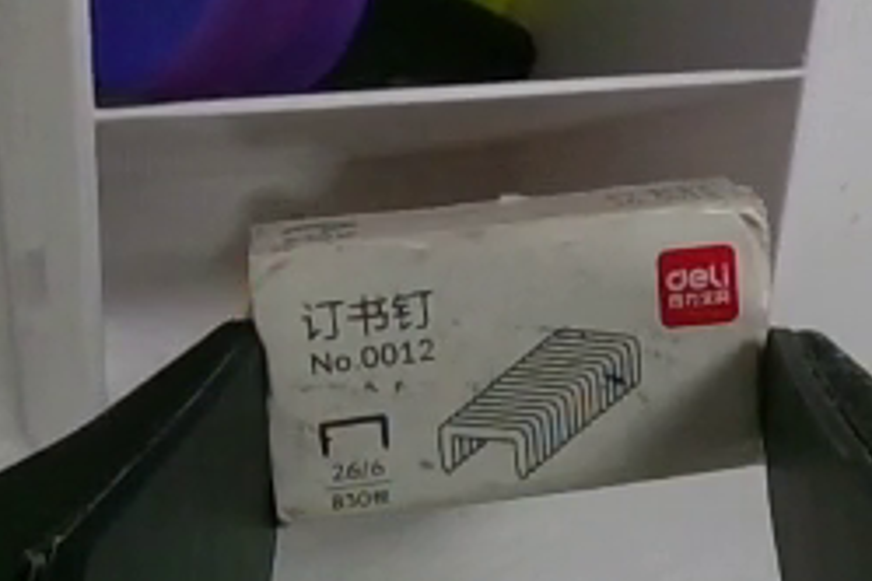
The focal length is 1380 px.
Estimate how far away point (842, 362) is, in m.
0.127
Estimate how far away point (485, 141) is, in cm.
19.2
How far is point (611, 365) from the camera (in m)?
0.144
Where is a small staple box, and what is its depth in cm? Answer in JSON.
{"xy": [520, 344], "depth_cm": 14.2}
